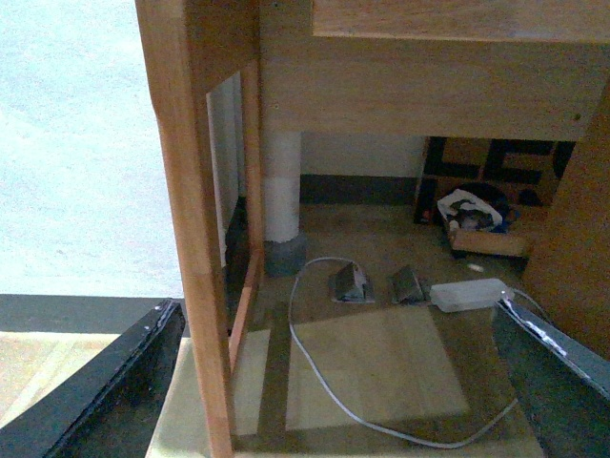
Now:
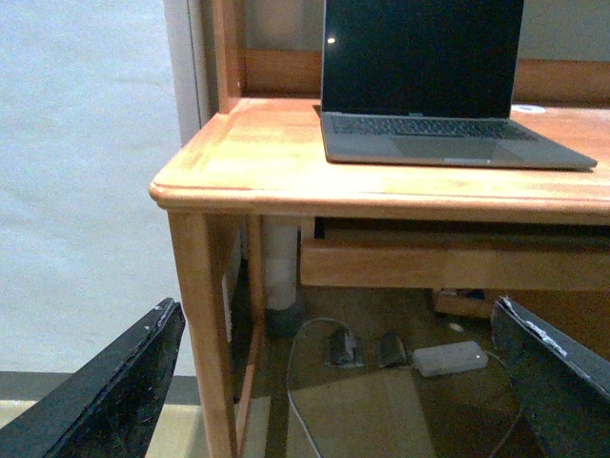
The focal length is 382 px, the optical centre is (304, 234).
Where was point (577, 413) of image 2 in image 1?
on the gripper
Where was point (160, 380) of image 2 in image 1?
on the gripper
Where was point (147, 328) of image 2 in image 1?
on the gripper
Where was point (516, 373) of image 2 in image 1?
on the gripper
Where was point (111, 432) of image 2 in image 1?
on the gripper
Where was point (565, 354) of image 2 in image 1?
on the gripper
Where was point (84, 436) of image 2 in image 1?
on the gripper
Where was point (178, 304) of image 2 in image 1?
on the gripper
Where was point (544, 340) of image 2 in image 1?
on the gripper
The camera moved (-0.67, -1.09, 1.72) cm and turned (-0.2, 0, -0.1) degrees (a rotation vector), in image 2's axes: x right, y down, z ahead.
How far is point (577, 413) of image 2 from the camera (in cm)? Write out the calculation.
Same point in image 1: it moves with the camera, so can't triangulate
Depth ~ 7.3 cm
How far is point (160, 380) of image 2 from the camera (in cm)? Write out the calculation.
Same point in image 1: it moves with the camera, so can't triangulate
Depth ~ 8.9 cm
